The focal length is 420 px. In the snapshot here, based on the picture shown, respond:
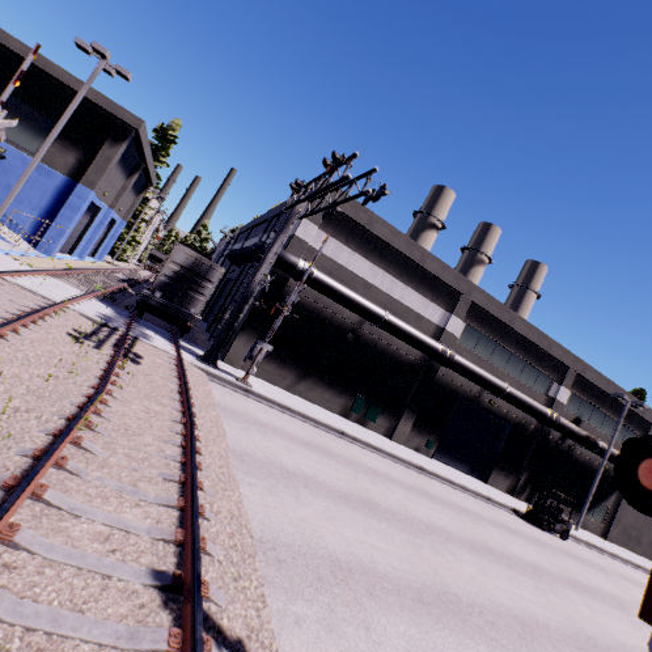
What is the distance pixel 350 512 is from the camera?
10841 mm

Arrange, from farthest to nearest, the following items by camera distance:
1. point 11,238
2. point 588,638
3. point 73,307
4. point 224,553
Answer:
point 11,238 → point 73,307 → point 588,638 → point 224,553

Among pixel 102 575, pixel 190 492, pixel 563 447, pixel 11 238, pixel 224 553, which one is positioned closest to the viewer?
pixel 102 575

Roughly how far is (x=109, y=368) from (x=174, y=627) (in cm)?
836

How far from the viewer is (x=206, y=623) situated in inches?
187

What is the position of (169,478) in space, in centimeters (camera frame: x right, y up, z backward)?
(-260, -254, -745)

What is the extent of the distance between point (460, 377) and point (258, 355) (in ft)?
46.6

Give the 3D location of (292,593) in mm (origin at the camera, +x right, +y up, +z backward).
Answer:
(-451, -3818, -6398)

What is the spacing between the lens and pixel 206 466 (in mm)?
8775

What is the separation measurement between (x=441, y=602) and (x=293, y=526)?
327 cm

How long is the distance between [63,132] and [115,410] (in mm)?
26147

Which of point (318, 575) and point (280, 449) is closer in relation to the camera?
point (318, 575)

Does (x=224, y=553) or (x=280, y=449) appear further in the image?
(x=280, y=449)

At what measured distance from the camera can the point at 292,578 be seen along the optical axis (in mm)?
6780

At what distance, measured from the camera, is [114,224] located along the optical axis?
44295mm

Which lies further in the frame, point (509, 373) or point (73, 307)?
point (509, 373)

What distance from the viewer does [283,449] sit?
518 inches

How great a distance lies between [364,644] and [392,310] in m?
19.5

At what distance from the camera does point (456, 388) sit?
2678 cm

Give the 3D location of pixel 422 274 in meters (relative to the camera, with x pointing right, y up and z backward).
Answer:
(5.88, 3.17, -24.87)

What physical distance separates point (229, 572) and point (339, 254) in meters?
18.6

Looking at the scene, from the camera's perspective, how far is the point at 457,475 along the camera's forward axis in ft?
83.2

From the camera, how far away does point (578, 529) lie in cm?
2909
